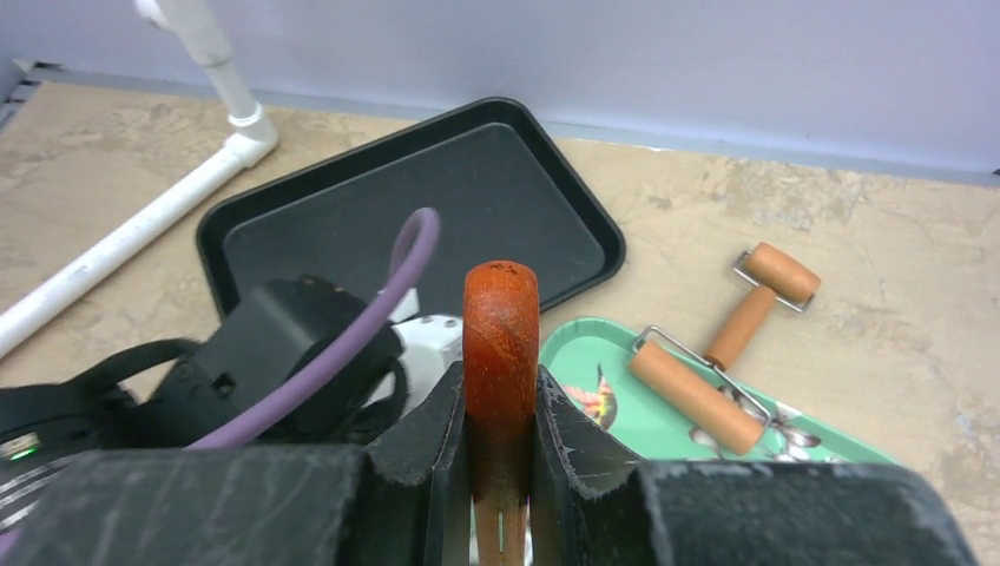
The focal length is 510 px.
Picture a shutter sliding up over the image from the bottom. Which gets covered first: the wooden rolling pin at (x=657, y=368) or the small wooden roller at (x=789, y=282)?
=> the wooden rolling pin
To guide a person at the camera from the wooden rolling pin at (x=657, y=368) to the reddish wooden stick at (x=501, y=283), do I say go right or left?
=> left
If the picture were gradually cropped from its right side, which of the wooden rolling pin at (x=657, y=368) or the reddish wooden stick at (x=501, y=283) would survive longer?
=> the reddish wooden stick
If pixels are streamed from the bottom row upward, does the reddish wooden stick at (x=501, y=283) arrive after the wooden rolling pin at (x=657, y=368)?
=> yes
